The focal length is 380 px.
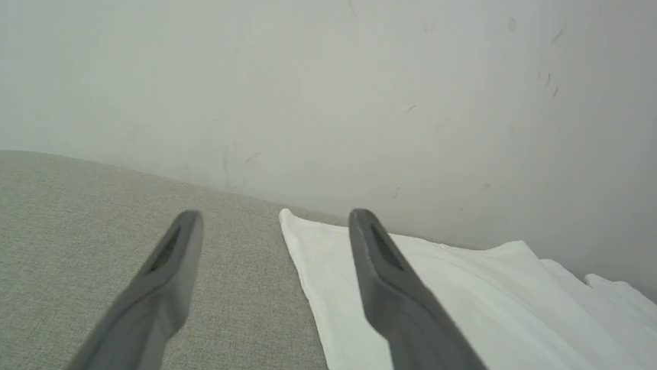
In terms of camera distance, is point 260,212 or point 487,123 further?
point 487,123

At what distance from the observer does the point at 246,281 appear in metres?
0.288

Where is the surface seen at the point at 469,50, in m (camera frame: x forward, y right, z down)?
(0.493, 0.180, -0.174)

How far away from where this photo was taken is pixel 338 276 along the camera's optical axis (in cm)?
31.8

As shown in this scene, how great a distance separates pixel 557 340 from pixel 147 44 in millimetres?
537

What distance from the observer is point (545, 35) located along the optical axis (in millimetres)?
491

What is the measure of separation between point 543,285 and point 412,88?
27.6cm

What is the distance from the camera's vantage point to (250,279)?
0.291 meters

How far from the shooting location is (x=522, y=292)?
14.84 inches

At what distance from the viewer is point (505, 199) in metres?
0.608

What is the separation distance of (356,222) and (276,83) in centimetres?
43.0

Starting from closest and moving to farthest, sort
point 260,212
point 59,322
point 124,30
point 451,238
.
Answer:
point 59,322, point 260,212, point 124,30, point 451,238

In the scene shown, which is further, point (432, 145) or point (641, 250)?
point (641, 250)

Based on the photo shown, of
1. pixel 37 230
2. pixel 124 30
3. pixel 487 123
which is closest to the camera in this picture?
pixel 37 230

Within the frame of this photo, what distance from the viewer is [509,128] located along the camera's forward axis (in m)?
0.550

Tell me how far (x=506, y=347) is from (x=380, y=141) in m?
0.316

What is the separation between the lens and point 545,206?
619mm

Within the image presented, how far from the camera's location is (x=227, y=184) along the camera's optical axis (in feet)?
1.861

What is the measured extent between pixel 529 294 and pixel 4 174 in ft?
1.718

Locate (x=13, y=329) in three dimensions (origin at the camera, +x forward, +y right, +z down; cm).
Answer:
(19.9, -18.2, 8.4)

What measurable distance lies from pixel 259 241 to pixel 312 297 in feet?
0.269

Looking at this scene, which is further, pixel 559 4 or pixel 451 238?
pixel 451 238

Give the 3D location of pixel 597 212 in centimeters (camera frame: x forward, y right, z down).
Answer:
(63.1, 42.3, 4.3)
